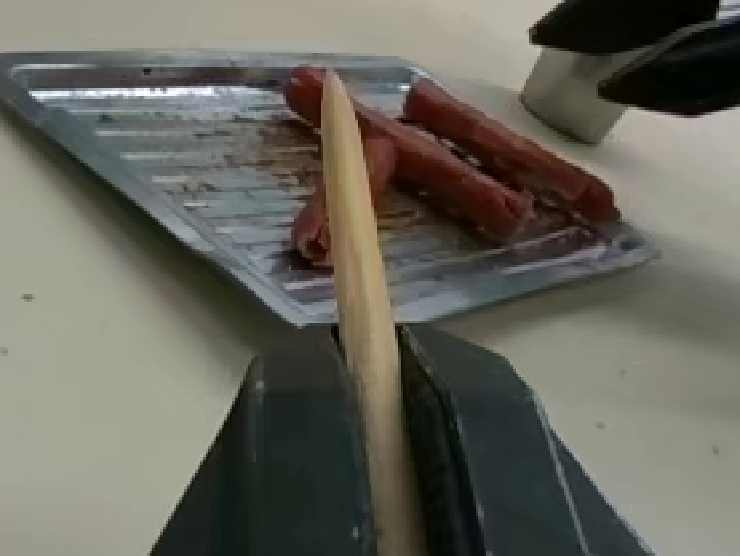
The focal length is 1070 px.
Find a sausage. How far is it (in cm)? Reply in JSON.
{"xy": [436, 110], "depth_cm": 40.0}
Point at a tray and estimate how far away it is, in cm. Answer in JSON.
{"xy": [193, 132], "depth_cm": 31.1}
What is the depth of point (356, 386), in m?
0.088
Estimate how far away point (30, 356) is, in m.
0.208
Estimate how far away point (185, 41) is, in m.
0.375
